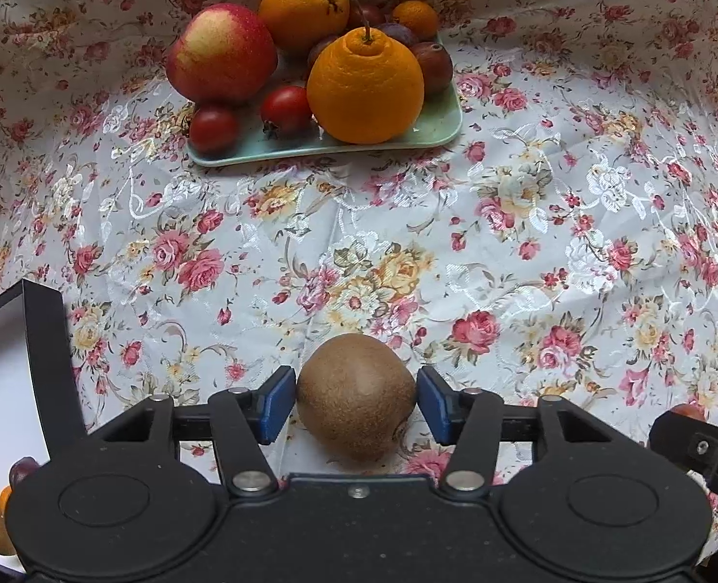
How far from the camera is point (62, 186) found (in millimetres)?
227

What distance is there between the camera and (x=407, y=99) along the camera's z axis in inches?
6.88

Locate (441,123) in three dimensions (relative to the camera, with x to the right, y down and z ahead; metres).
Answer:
(0.053, -0.107, 0.209)

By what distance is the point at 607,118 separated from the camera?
0.715 feet

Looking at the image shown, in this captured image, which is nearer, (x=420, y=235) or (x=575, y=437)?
(x=575, y=437)

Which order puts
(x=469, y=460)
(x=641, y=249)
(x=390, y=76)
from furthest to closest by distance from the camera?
(x=641, y=249), (x=390, y=76), (x=469, y=460)

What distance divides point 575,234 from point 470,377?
111 millimetres

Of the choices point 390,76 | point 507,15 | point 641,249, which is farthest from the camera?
point 507,15

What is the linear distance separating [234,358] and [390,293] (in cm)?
9.0

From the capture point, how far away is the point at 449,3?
0.217 m

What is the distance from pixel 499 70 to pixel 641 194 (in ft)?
0.468

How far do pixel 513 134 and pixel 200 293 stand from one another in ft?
0.734

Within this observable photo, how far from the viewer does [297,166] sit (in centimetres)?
21.0

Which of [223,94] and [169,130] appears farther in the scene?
[169,130]

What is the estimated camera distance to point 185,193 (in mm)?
209

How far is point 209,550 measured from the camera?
0.137 ft

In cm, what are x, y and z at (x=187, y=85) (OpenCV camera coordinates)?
(-10.7, -12.8, 18.1)

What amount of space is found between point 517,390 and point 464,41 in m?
0.263

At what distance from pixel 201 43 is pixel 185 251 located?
0.422 ft

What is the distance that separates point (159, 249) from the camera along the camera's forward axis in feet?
0.669

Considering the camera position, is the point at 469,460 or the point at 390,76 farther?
the point at 390,76

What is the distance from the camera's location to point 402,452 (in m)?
0.168

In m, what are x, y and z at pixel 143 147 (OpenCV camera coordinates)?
(-0.167, -0.111, 0.228)
